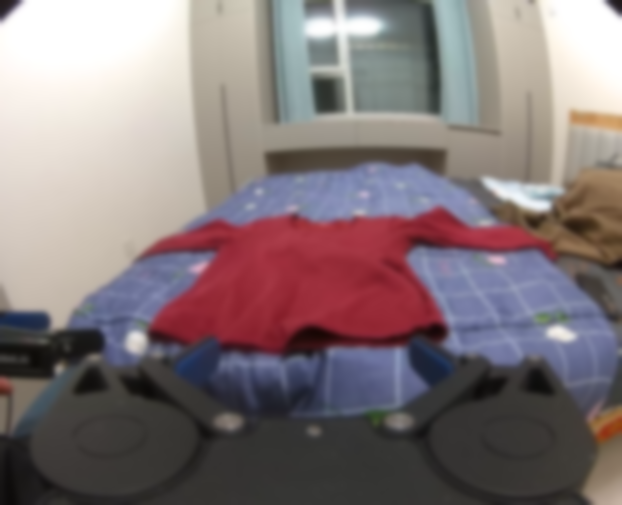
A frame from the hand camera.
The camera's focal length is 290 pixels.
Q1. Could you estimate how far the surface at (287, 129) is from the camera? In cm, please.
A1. 194.9

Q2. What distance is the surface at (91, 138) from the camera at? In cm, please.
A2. 102.3

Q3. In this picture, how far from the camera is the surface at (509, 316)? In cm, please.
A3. 33.0

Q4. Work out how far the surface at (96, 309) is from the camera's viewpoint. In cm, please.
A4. 42.0

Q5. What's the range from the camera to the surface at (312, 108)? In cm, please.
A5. 224.4

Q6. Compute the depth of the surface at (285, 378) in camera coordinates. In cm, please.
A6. 29.3

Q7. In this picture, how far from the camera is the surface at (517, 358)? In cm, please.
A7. 23.9

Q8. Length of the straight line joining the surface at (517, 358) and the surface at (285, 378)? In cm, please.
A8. 24.8

